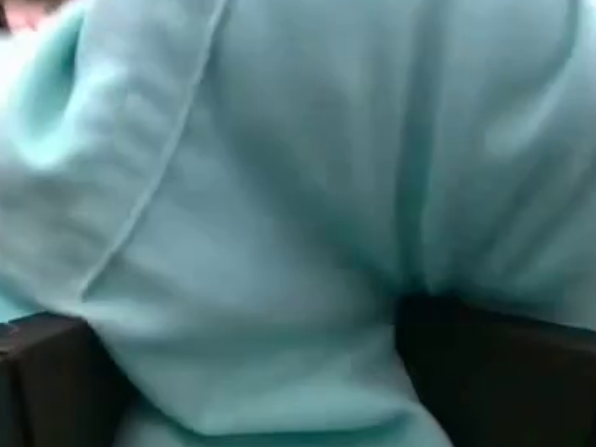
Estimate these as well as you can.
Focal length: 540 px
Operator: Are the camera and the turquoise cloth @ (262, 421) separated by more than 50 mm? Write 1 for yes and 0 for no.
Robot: 1
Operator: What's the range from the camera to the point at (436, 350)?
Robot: 96 mm
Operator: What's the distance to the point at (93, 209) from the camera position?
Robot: 82 mm
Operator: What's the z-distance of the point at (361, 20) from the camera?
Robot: 78 mm
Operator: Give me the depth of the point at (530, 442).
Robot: 81 mm
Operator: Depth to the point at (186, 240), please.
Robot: 84 mm
